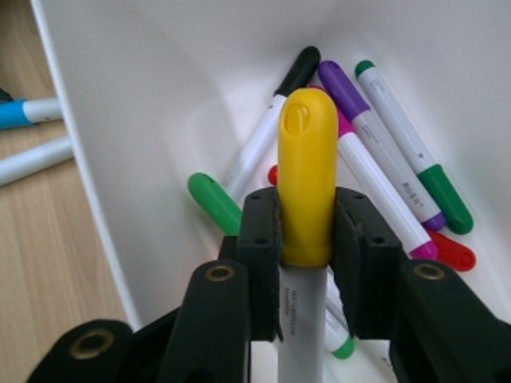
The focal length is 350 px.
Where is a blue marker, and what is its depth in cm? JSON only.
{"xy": [0, 115], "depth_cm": 22.4}
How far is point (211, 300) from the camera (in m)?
0.06
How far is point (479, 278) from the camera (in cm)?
22.1
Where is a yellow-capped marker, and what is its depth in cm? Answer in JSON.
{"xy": [307, 123], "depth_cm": 9.4}
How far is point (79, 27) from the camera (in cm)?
11.1
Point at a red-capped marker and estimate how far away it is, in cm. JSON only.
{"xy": [455, 254], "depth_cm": 21.0}
